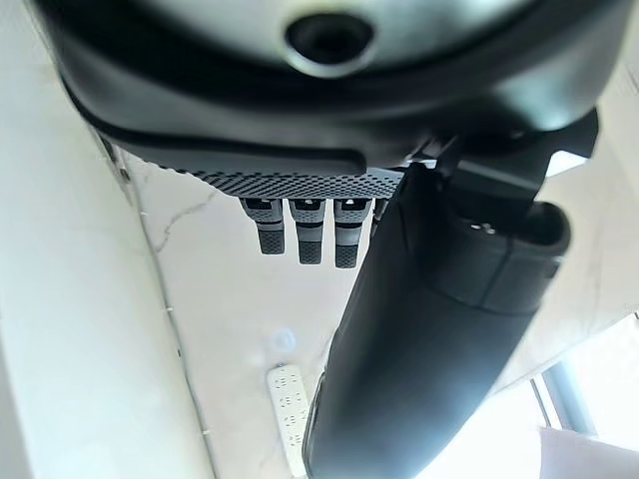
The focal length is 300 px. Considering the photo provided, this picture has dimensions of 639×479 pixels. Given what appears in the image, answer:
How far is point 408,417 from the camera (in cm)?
7.0

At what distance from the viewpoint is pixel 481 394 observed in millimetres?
65

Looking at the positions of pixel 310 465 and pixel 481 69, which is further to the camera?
pixel 310 465

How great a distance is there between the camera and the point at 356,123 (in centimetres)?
5.0

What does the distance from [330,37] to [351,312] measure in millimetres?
59

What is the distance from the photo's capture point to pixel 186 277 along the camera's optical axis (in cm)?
62.0

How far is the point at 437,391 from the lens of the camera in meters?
0.07

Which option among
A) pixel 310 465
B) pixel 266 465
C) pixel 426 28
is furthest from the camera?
pixel 266 465

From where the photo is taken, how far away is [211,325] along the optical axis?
61.7cm

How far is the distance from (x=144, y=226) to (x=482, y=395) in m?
0.69

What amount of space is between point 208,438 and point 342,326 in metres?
0.64

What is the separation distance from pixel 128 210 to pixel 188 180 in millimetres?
141

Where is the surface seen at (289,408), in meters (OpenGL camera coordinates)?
(-0.092, -0.327, -0.622)

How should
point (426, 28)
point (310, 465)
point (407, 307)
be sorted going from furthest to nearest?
point (310, 465)
point (407, 307)
point (426, 28)

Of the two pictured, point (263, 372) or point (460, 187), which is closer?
point (460, 187)

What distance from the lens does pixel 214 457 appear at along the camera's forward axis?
1.869ft

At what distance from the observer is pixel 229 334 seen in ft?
2.05

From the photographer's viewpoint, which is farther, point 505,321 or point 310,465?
point 310,465

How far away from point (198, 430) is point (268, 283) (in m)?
0.31

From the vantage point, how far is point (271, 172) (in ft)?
0.22

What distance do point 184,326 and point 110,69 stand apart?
2.101ft

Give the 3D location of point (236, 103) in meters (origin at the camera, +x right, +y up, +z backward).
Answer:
(-0.016, 0.023, -0.048)

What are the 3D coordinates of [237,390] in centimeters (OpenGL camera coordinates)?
(-19.5, -28.4, -60.9)
